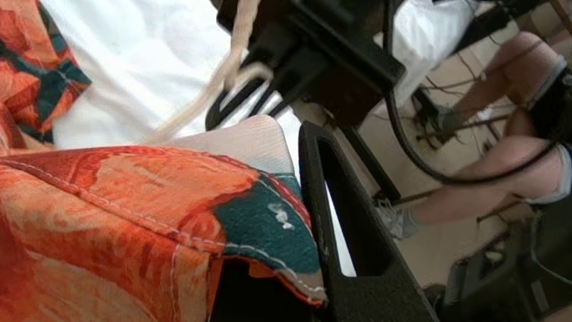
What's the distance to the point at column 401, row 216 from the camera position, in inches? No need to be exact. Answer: 56
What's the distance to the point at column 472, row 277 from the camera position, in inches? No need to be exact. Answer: 18
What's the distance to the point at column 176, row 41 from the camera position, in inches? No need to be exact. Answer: 22
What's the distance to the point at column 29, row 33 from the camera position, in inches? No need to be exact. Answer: 17
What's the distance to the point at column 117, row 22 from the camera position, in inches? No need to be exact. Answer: 20
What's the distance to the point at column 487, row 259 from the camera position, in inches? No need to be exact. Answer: 18
